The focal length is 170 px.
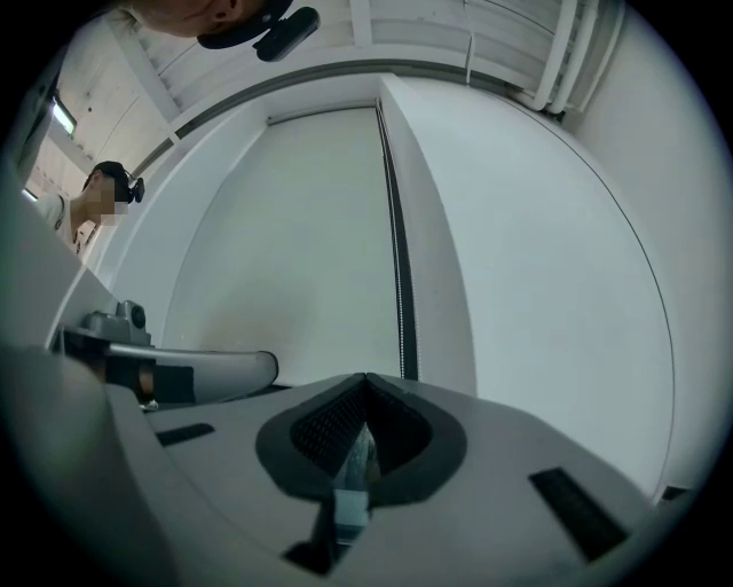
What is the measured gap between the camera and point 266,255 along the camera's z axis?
0.413 metres

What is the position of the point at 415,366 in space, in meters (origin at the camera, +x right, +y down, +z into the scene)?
(0.094, 0.149, 0.319)

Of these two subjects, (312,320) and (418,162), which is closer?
(418,162)

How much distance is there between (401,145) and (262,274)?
1.610 feet

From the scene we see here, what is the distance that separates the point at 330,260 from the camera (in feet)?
1.307

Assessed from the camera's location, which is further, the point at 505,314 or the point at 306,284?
the point at 306,284

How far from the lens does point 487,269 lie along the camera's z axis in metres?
0.144

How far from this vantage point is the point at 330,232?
426 mm

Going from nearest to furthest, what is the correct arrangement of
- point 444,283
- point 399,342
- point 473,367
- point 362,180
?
point 473,367 → point 444,283 → point 399,342 → point 362,180

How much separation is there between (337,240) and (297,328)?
22.9cm

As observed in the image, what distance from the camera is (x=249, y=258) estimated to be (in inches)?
16.22

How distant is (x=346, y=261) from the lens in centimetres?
39.6

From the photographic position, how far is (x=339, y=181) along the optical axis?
49.5 cm

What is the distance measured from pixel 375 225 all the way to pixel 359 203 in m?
0.093

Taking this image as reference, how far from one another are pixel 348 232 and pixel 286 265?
17.5 cm

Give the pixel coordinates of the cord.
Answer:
[397,229]

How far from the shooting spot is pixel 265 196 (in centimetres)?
49.5

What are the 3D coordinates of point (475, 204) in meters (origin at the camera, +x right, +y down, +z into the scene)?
(0.129, -0.103, 0.174)
